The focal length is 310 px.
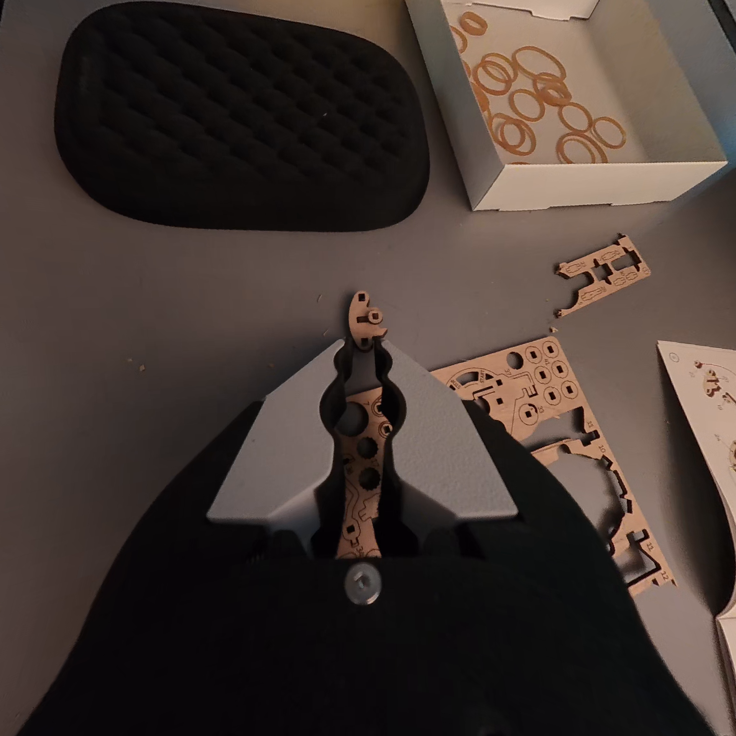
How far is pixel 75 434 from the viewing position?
12.4cm

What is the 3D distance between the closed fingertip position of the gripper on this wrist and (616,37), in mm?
328

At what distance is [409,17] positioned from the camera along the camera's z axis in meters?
0.22

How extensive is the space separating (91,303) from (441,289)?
0.555 feet

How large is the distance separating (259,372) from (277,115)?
0.13 metres

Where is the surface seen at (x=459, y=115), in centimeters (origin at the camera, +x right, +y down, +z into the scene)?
(5.5, -15.2, 18.5)

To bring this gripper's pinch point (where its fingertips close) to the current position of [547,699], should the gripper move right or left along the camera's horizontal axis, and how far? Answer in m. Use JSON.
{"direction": "right", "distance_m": 0.024}

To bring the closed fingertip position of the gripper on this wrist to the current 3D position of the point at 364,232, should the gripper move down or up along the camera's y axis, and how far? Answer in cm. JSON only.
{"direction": "up", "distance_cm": 6.3}

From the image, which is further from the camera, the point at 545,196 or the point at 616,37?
the point at 616,37

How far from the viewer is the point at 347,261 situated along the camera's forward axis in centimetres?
16.7

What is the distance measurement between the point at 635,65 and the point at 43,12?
1.266ft

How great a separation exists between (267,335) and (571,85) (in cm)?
30.3

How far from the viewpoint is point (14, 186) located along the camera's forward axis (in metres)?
0.14

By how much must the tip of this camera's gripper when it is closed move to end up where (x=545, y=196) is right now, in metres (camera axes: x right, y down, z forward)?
(0.111, -0.092, 0.037)

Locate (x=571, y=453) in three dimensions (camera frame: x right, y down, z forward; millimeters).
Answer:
(108, 45, 164)

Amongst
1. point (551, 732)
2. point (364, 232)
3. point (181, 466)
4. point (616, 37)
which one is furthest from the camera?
point (616, 37)

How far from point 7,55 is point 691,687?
45.7cm

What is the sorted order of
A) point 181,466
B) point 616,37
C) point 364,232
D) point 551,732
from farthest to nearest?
1. point 616,37
2. point 364,232
3. point 181,466
4. point 551,732

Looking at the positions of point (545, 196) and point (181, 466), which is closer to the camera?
point (181, 466)

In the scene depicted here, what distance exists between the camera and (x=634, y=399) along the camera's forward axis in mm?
181

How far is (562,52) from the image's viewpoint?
246 millimetres

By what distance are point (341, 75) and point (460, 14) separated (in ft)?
0.48

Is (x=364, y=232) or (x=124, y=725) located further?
(x=364, y=232)

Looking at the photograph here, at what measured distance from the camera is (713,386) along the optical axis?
18.8 cm

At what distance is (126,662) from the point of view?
0.139 ft

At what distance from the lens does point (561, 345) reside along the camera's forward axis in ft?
0.59

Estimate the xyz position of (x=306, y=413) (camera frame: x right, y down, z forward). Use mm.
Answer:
(-18, 13, 91)
